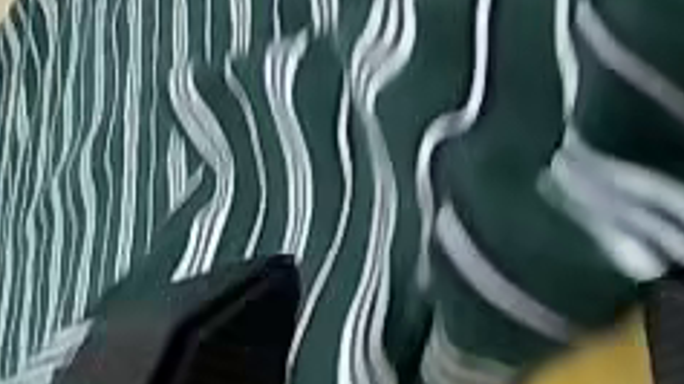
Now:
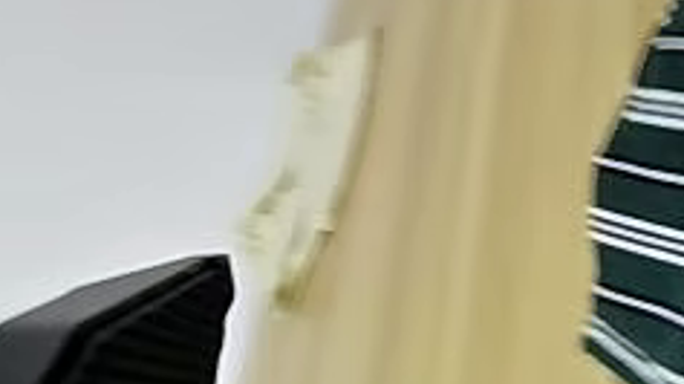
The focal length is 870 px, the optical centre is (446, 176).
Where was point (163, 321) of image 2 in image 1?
on the gripper
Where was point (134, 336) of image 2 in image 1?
on the gripper
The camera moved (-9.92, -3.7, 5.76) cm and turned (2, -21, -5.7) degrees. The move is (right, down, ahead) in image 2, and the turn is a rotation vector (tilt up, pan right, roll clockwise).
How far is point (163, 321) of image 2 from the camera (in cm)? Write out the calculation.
Same point in image 1: it moves with the camera, so can't triangulate
Estimated depth: about 8.1 cm
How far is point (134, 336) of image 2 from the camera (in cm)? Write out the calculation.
Same point in image 1: it moves with the camera, so can't triangulate
Estimated depth: about 7.5 cm
